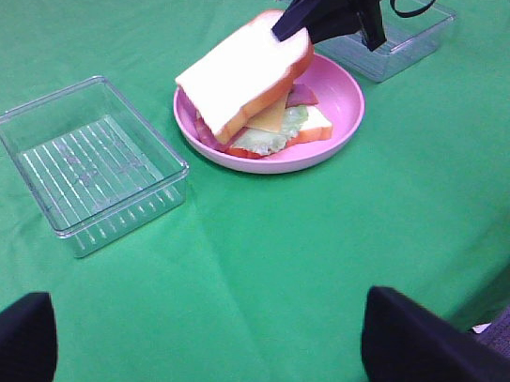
### Starting from the current fingertip position, how should the arm move in the gripper frame to reach the bread slice seen at 250,69, in m?
0.048m right, 0.030m up, 0.374m forward

